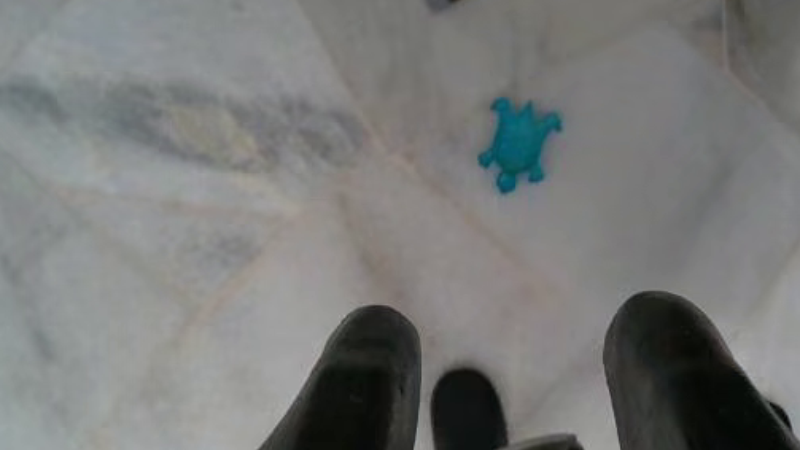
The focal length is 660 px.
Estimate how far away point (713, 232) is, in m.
0.664
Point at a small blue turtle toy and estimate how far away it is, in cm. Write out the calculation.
Pixel: (516, 143)
Endpoints: (508, 192), (530, 103)
Apparent size = √((530 - 508)² + (192 - 103)²) = 92 px
True size ≈ 9.1 cm
Distance from the camera = focal length × true size / apparent size = 660 × 9.1 / 92 = 65.3 cm
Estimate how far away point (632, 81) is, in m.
0.666
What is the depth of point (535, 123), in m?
0.640
